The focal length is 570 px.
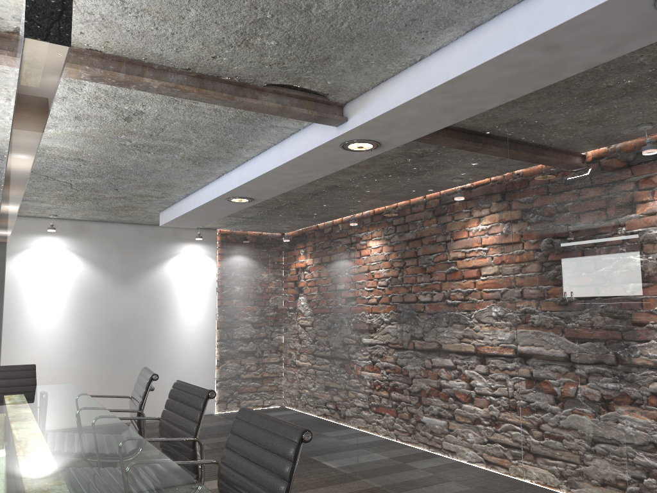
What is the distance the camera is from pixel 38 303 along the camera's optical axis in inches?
226

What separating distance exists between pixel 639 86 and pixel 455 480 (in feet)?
7.34

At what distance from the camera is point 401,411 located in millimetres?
3660

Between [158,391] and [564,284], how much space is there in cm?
488

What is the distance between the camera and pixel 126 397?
3.51 meters

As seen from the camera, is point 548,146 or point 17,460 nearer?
point 17,460

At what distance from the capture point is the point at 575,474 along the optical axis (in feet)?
8.45

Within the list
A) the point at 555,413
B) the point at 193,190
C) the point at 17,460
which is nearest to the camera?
the point at 17,460

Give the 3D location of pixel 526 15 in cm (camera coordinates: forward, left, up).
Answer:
(181, -63, 73)

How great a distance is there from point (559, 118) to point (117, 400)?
17.1 ft

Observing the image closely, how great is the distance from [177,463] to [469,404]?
70.6 inches

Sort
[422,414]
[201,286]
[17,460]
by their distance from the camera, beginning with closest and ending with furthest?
[17,460], [422,414], [201,286]

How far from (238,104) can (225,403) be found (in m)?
4.56

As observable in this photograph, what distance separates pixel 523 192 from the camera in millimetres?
2906

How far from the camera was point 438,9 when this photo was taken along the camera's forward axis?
1.87 meters

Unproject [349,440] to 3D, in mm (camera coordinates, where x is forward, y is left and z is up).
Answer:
(4151, -157, -1411)

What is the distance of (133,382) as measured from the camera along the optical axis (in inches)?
242

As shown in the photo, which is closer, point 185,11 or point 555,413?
point 185,11

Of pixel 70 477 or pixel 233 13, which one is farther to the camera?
pixel 233 13

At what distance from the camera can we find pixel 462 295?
128 inches

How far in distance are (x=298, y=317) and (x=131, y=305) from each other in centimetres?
228

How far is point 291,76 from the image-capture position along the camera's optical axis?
239 cm

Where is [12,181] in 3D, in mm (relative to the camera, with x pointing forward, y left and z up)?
(1976, 1097, 226)
